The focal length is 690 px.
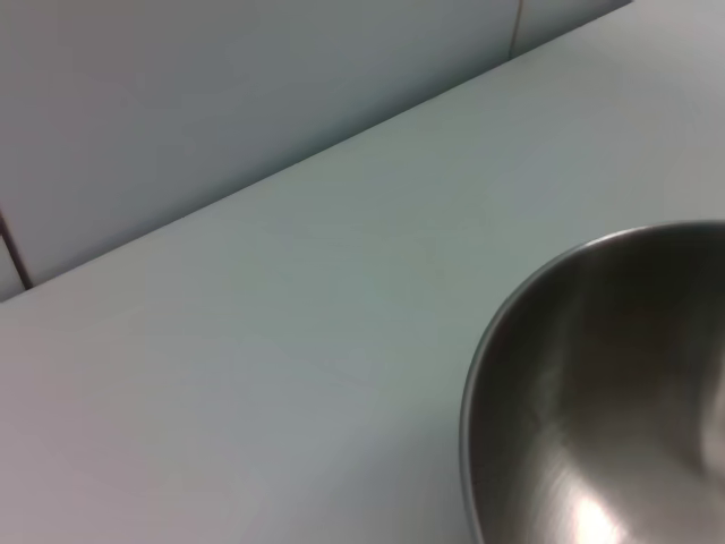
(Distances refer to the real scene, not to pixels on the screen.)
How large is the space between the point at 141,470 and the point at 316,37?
0.247 m

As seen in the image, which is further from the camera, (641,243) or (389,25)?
(389,25)

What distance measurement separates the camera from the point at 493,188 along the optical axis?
40.9 centimetres

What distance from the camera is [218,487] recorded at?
0.274 meters

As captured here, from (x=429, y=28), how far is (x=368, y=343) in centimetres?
23.7

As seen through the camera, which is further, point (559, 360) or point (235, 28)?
point (235, 28)

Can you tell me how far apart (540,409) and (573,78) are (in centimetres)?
31.9

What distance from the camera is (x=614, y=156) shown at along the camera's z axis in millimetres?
432

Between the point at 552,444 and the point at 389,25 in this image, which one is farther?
the point at 389,25

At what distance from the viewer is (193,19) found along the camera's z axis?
1.079 ft

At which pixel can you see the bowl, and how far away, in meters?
(599, 397), 0.269 meters

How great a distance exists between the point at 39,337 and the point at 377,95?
254 mm

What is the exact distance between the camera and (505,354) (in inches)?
9.50

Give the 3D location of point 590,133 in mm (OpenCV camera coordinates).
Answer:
(153, -92, 450)

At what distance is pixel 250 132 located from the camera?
0.394 metres

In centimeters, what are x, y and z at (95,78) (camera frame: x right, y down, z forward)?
(-11.6, -8.8, 31.2)

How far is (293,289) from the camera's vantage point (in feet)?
1.145

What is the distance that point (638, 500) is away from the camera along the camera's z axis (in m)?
0.266
